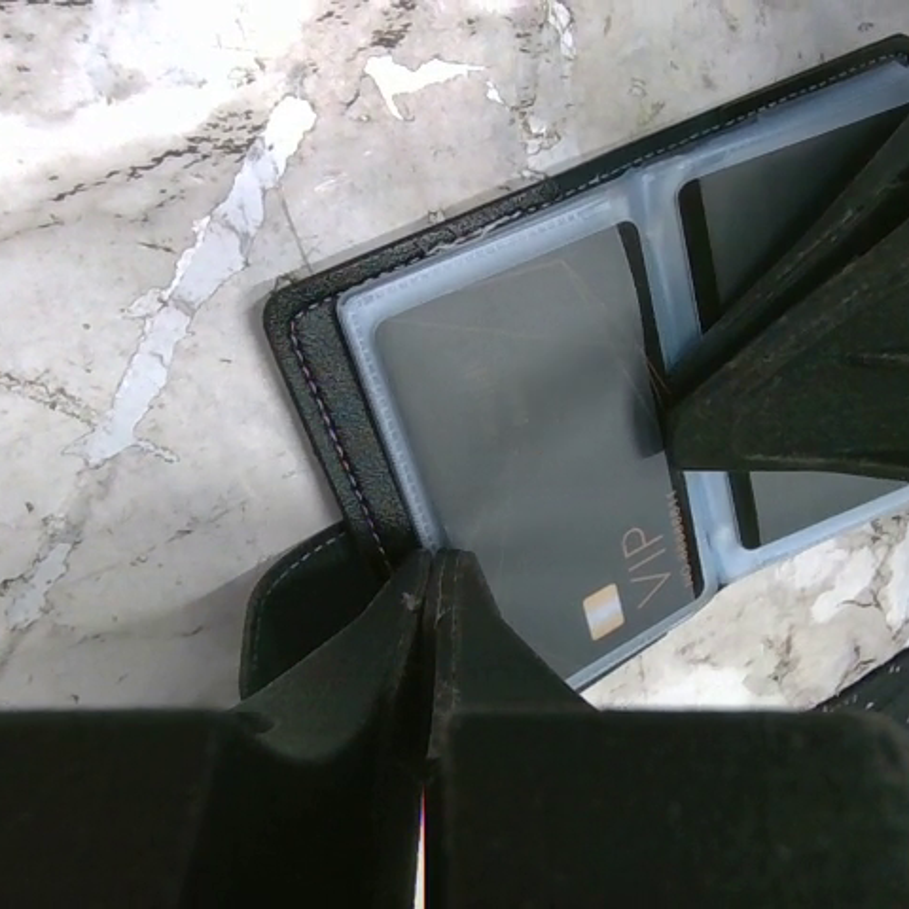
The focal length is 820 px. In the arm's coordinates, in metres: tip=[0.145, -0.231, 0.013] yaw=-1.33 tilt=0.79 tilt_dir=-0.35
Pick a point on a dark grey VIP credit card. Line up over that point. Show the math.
Dark grey VIP credit card: pixel (519, 370)
Spot straight below the gripper: (418, 554)
Offset right in the image ≈ 0.018 m
Offset up in the image ≈ 0.035 m
Image right, in the arm's axes = (cos(yaw), sin(yaw)) = (cos(-1.33), sin(-1.33)) = (0.238, -0.971)
Image up, in the arm's axes = (-sin(yaw), cos(yaw)) = (0.971, 0.238)
Move = offset right · image right + offset up · image up = 0.018 · (0.238, -0.971) + 0.035 · (0.971, 0.238) = (0.038, -0.009) m
Goal = tip + move = (0.145, -0.231) + (0.038, -0.009) = (0.183, -0.240) m
Length of the move = √(0.038² + (-0.009)²) = 0.039 m
Lined up before moving (within 0.02 m)? 0.039 ≥ 0.02, so no
